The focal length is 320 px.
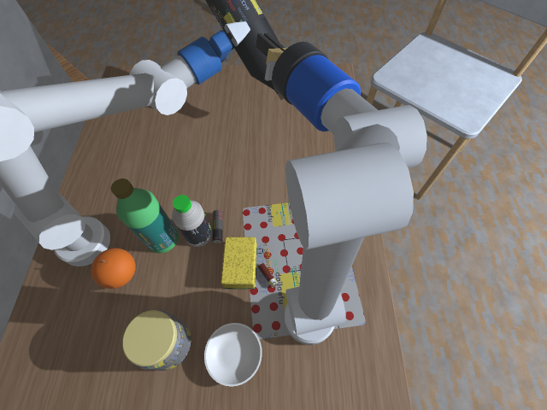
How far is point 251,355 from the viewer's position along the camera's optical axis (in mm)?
563

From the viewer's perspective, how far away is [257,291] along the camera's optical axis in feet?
2.043

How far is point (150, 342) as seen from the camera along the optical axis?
1.614 feet

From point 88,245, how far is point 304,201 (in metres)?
0.583

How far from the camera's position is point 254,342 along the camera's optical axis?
1.860 feet

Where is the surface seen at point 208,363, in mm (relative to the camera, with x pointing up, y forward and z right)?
(-270, 545, -111)

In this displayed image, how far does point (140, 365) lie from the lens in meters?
0.478

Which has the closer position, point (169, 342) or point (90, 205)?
point (169, 342)

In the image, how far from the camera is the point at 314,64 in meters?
0.387

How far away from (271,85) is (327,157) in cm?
52.4

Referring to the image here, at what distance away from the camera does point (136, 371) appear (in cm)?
56.0

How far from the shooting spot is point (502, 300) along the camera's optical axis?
49.97 inches

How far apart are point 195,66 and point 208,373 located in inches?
22.06

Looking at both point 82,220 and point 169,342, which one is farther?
point 82,220

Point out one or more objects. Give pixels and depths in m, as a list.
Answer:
- sponge (239, 263): 0.609 m
- bowl (232, 354): 0.566 m
- bottle (144, 216): 0.540 m

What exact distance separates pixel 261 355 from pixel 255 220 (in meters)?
0.270

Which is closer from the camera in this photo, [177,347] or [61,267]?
[177,347]

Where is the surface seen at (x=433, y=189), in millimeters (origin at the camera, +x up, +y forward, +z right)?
(75, 1521, 762)
